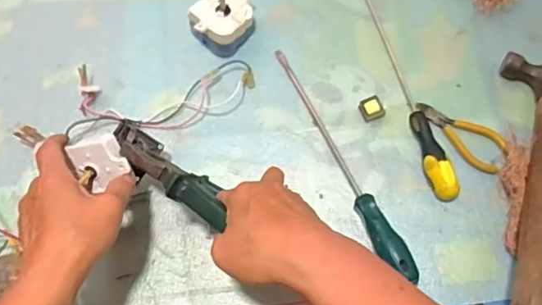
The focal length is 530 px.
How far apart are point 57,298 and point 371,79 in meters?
0.371

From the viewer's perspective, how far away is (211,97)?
0.578 metres

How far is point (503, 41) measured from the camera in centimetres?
58.2

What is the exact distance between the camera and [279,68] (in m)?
0.588

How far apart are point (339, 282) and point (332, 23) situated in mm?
367

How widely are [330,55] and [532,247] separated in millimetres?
291

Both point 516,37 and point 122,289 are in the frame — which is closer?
point 122,289

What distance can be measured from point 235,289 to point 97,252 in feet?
0.481

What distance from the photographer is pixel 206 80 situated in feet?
1.900

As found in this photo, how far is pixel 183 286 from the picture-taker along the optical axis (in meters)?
0.514

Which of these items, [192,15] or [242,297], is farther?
[192,15]

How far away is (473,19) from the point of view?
0.594 m

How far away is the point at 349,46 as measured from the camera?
0.592 meters

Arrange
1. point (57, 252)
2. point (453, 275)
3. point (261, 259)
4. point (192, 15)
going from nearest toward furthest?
point (261, 259), point (57, 252), point (453, 275), point (192, 15)

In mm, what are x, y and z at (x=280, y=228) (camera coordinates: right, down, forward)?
(7, 51, 362)

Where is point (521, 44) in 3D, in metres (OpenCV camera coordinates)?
(0.288, -0.124, 0.577)

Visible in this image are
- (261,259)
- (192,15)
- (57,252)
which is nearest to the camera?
(261,259)

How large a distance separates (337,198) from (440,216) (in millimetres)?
105

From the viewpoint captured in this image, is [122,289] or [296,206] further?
[122,289]

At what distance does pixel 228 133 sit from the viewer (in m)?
0.567

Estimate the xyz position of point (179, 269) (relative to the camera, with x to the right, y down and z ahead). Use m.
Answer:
(-0.087, 0.112, 0.521)

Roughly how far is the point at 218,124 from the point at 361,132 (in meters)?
0.153

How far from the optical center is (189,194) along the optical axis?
443 mm
